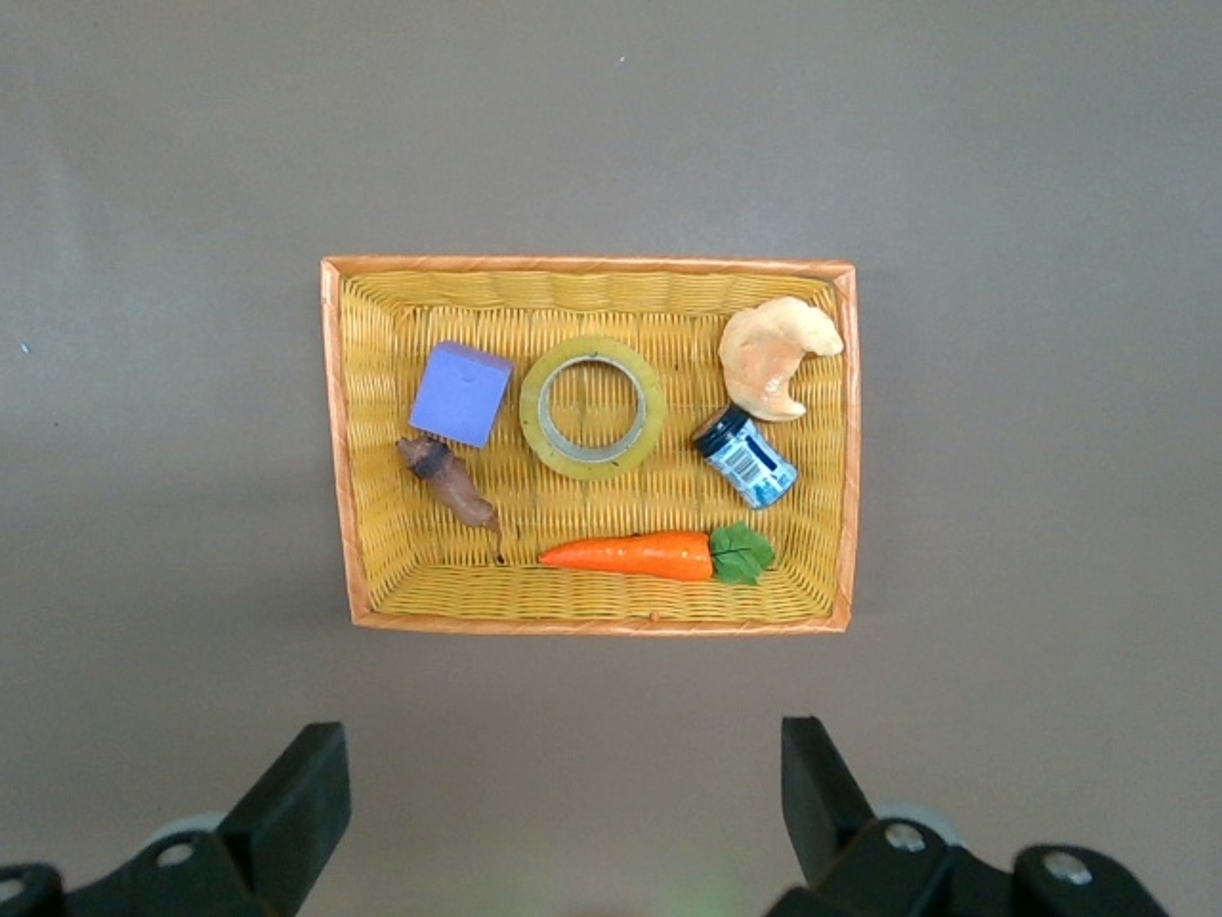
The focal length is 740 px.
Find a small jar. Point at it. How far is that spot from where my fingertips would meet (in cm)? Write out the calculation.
Where the fingertips would meet: pixel (566, 730), depth ≈ 16.4 cm
Small jar: pixel (732, 444), depth ≈ 57.8 cm
Forward = object depth - fingertip depth = 57.8 - 16.4 = 41.4 cm
Right of the fingertips ≈ 10.2 cm
Down from the fingertips ≈ -7.3 cm
Distance = sqrt(forward^2 + right^2 + down^2) = sqrt(41.4^2 + 10.2^2 + (-7.3)^2) = 43.3 cm
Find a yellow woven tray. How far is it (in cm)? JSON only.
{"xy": [426, 572], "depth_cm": 62.1}
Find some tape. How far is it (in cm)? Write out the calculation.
Position in the image: (583, 463)
Edge pixels: (541, 459), (643, 358)
Size in the image = sqrt((643 - 541)^2 + (459 - 358)^2) = 144 px
True size ≈ 11.0 cm
Distance from the camera = focal length * true size / size in the image = 740 * 11.0 / 144 = 56.5 cm
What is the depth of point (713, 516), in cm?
62.4
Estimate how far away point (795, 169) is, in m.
0.59
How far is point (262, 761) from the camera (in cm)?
66.2
